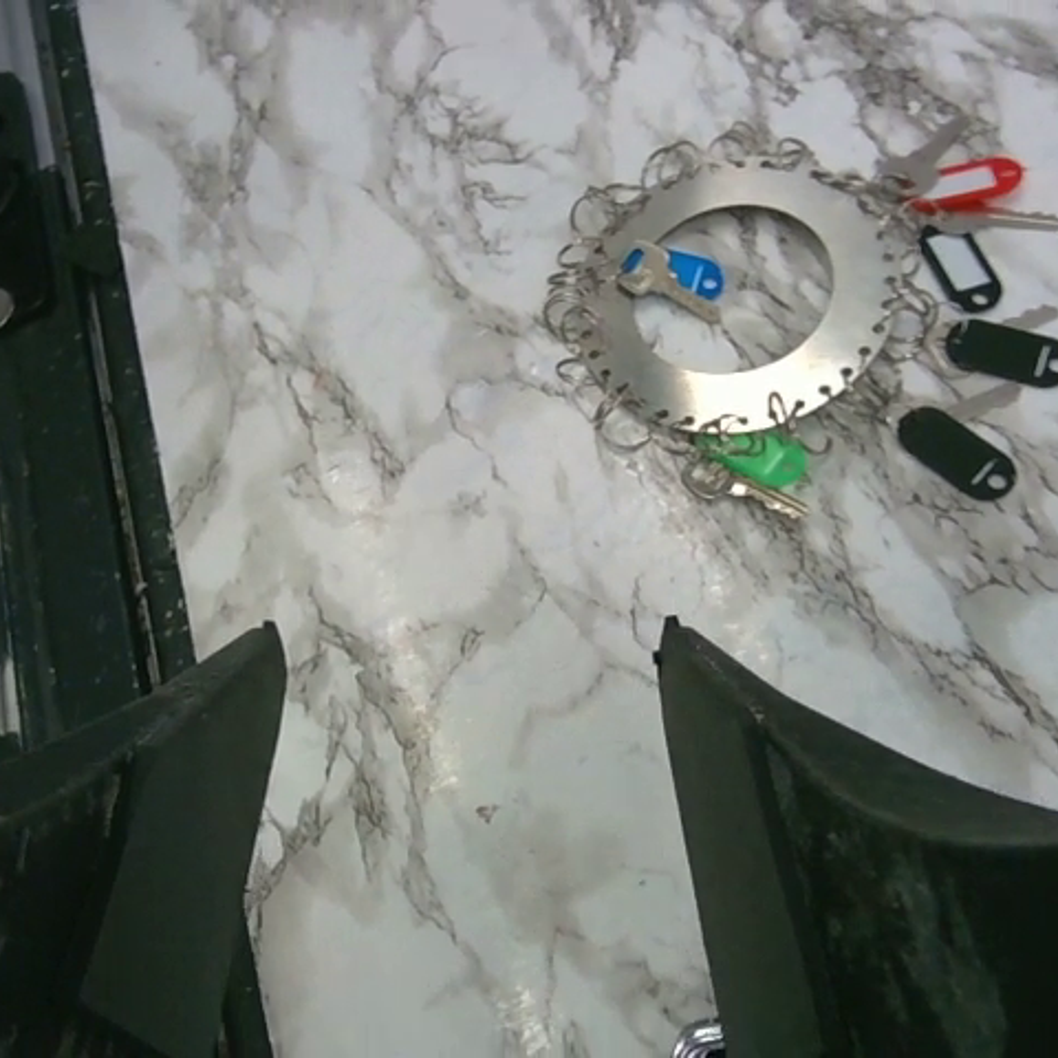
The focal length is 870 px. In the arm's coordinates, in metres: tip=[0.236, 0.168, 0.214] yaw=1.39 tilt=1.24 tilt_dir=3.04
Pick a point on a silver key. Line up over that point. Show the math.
Silver key: pixel (655, 276)
Going straight down, the gripper lands at: (608, 765)
Offset right in the picture ~ 0.035 m
Offset up in the picture ~ 0.215 m
Picture right, in the arm's axes = (cos(yaw), sin(yaw)) = (cos(1.39), sin(1.39)) = (0.180, 0.984)
Picture up, in the arm's axes = (-sin(yaw), cos(yaw)) = (-0.984, 0.180)
Move = offset right * picture right + offset up * picture up = 0.035 * (0.180, 0.984) + 0.215 * (-0.984, 0.180) = (-0.205, 0.073) m
New position = tip + move = (0.236, 0.168) + (-0.205, 0.073) = (0.031, 0.241) m
Length of the move = sqrt((-0.205)**2 + 0.073**2) = 0.218 m
Lined up before the move (within 0.02 m)? 0.218 >= 0.02, so no
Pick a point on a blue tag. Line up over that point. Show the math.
Blue tag: pixel (699, 274)
Going straight down, the gripper lands at: (608, 765)
Offset right in the picture ~ 0.055 m
Offset up in the picture ~ 0.213 m
Picture right, in the arm's axes = (cos(yaw), sin(yaw)) = (cos(1.39), sin(1.39)) = (0.180, 0.984)
Picture up, in the arm's axes = (-sin(yaw), cos(yaw)) = (-0.984, 0.180)
Move = offset right * picture right + offset up * picture up = 0.055 * (0.180, 0.984) + 0.213 * (-0.984, 0.180) = (-0.200, 0.092) m
New position = tip + move = (0.236, 0.168) + (-0.200, 0.092) = (0.036, 0.260) m
Length of the move = sqrt((-0.200)**2 + 0.092**2) = 0.220 m
Lined up before the move (within 0.02 m)? 0.220 >= 0.02, so no
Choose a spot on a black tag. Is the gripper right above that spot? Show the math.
Black tag: pixel (937, 441)
Going straight down, the gripper lands at: (608, 765)
Offset right in the picture ~ 0.139 m
Offset up in the picture ~ 0.119 m
Picture right, in the arm's axes = (cos(yaw), sin(yaw)) = (cos(1.39), sin(1.39)) = (0.180, 0.984)
Picture up, in the arm's axes = (-sin(yaw), cos(yaw)) = (-0.984, 0.180)
Move = offset right * picture right + offset up * picture up = 0.139 * (0.180, 0.984) + 0.119 * (-0.984, 0.180) = (-0.092, 0.158) m
New position = tip + move = (0.236, 0.168) + (-0.092, 0.158) = (0.144, 0.326) m
Length of the move = sqrt((-0.092)**2 + 0.158**2) = 0.183 m
Lined up (within 0.02 m)? 0.183 >= 0.02, so no
